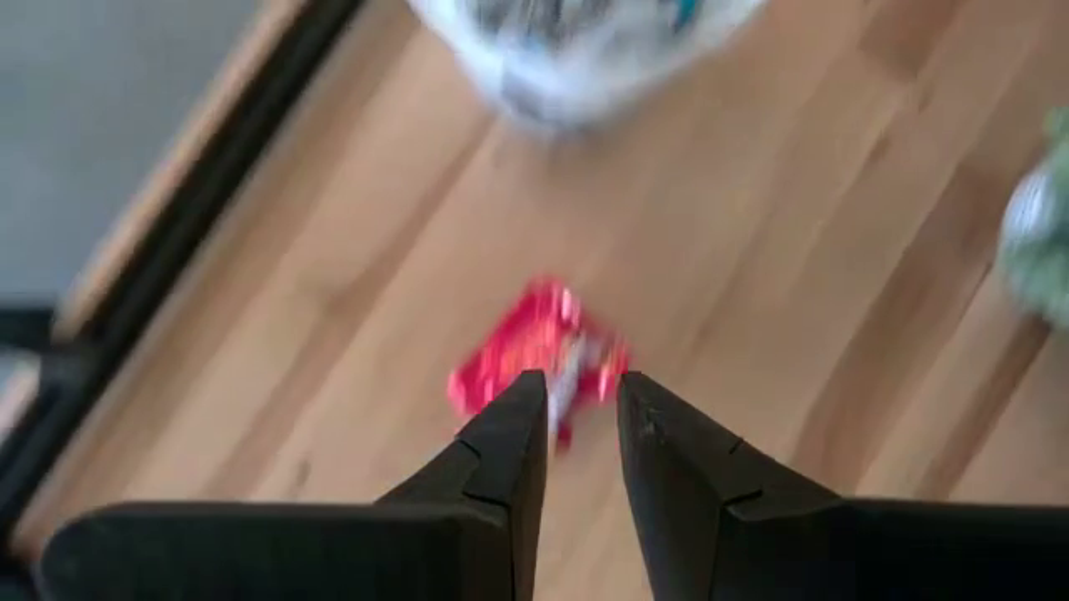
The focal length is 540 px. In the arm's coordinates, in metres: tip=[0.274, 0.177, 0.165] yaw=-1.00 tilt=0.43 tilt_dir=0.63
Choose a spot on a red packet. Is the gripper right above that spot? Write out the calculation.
Red packet: at (547, 323)
Where the gripper would land: (568, 370)
Offset right in the image ~ -0.010 m
Offset up in the image ~ 0.025 m
Image right, in the arm's axes = (cos(yaw), sin(yaw)) = (cos(-1.00), sin(-1.00)) = (0.540, -0.841)
Image up, in the arm's axes = (-sin(yaw), cos(yaw)) = (0.841, 0.540)
Move = offset right * image right + offset up * image up = -0.010 * (0.540, -0.841) + 0.025 * (0.841, 0.540) = (0.016, 0.022) m
New position = tip + move = (0.274, 0.177) + (0.016, 0.022) = (0.290, 0.199) m
Distance to move = sqrt(0.016**2 + 0.022**2) = 0.027 m
Lined up (within 0.02 m)? 0.027 >= 0.02, so no
